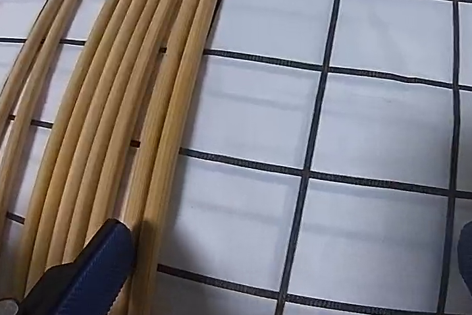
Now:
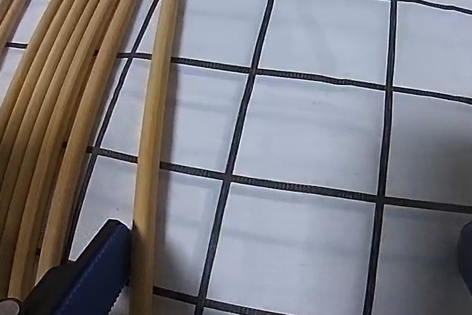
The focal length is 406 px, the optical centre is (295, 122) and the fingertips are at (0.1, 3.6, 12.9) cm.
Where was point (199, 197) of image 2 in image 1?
[278, 194]
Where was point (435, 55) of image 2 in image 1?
out of view
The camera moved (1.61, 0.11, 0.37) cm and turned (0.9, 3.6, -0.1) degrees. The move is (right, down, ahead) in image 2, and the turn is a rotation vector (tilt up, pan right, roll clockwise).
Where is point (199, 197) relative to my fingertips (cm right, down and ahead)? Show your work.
In image 1: (278, 194)
Lens distortion: small
Corrected for the turn = (278, 194) rotated by (-0.9, -3.6, 0.1) degrees = (252, 201)
Shift in x = 252 - 199 = 53 px
Pixels from centre = 252 - 295 = -43 px
Depth = (focal length * move right - pixels from centre * move ahead) / shift = (406 * 1.61 - (-43) * 0.37) / 53 = (653.66 - (-15.91)) / 53 = 669.57 / 53 = 12.6 cm
Right of the camera = (x - centre x) * depth / focal length = (199 - 295) * 12.6 / 406 = -3.0 cm
Down from the camera = (y - centre y) * depth / focal length = (197 - 122) * 12.6 / 406 = 2.3 cm
From the fingertips = (right, down, depth) - fingertips = (-3.0, 2.3, 12.6) - (0.1, 3.6, 12.9) = (-3.1, -1.3, -0.3) cm
Between the fingers? maybe
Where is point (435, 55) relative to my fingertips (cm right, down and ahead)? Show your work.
In image 1: out of view, so can't triangulate
Estimated depth: about 14.0 cm
Right of the camera: about 5.1 cm
Down from the camera: about -2.5 cm
From the fingertips = (right, down, depth) - fingertips = (5.1, -2.5, 14.0) - (0.1, 3.6, 12.9) = (5.0, -6.1, 1.1) cm
Between the fingers? no
